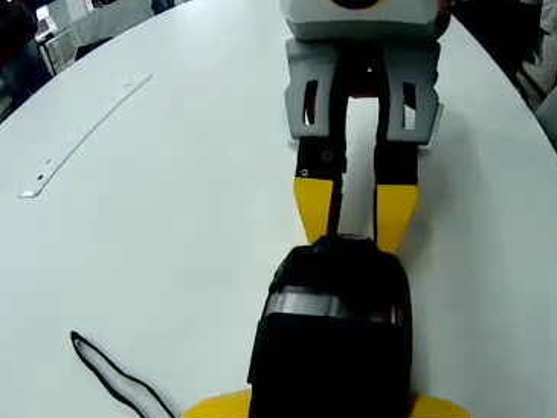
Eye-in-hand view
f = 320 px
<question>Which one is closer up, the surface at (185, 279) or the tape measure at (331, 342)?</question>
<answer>The tape measure at (331, 342) is the nearer one.</answer>
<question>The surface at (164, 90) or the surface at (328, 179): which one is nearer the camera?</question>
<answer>That's the surface at (328, 179).</answer>
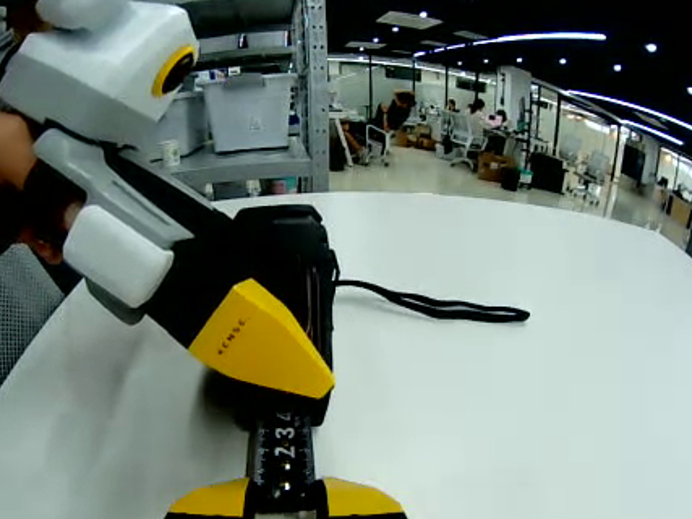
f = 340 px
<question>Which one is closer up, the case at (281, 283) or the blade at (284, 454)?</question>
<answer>The blade is the nearer one.</answer>
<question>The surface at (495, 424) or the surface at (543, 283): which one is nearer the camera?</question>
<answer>That's the surface at (495, 424).</answer>
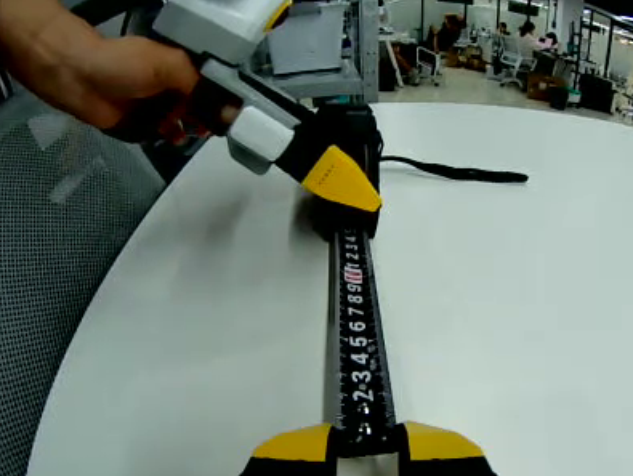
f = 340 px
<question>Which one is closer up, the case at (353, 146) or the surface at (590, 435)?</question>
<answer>The surface at (590, 435) is the nearer one.</answer>
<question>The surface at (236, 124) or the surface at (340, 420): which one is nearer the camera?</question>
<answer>That's the surface at (340, 420).</answer>
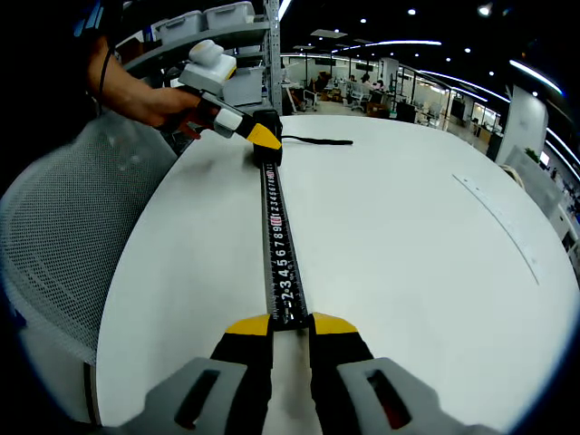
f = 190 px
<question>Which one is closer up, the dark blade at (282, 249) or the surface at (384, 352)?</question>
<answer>The surface at (384, 352) is the nearer one.</answer>
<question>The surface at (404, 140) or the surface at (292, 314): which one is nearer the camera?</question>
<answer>That's the surface at (292, 314).</answer>
